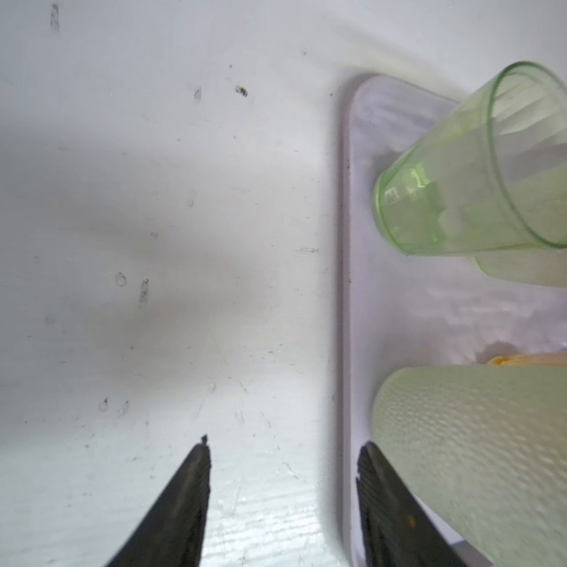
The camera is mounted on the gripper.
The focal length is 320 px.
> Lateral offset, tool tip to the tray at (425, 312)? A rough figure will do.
4 inches to the right
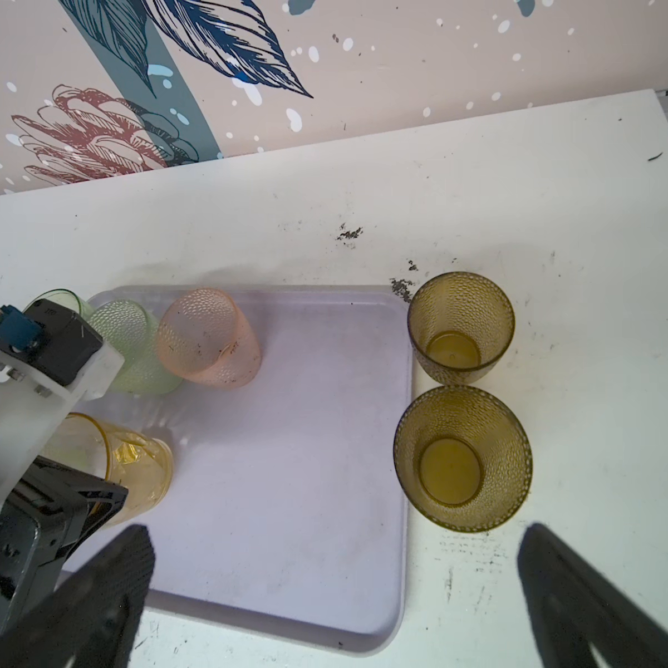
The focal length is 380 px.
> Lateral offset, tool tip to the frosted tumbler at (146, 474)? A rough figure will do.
6 inches to the left
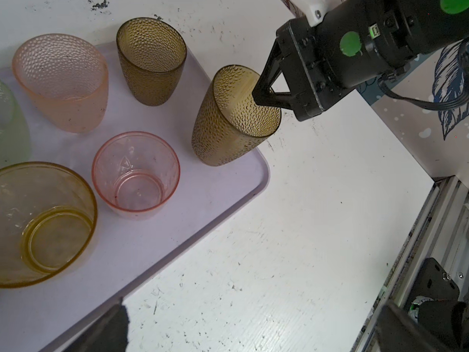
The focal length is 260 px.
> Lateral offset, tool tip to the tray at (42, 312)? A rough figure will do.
7 inches to the left
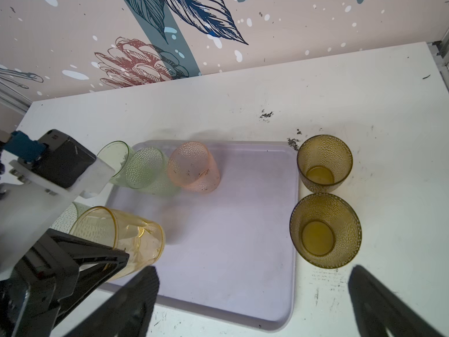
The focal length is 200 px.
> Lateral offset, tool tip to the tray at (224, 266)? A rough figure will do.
2 inches to the left
